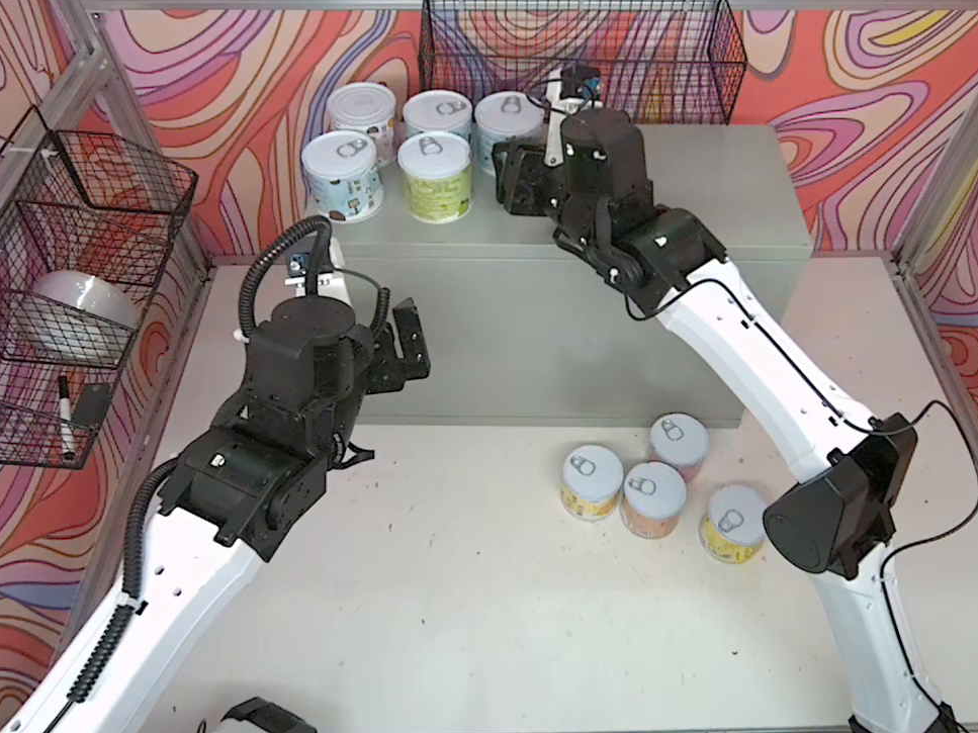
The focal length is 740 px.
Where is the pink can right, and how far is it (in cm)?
(676, 438), 95.3 cm
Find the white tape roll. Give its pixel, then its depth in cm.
(73, 312), 70.7 cm
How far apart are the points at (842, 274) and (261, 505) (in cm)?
108.4
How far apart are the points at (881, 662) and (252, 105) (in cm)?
101.0
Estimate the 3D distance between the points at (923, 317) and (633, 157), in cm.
86.2
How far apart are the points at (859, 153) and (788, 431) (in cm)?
74.3
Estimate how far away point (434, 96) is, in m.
0.83
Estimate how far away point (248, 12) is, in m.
0.96
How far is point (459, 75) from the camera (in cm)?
103.8
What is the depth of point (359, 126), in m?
0.80
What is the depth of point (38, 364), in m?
0.77
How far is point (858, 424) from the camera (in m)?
0.55
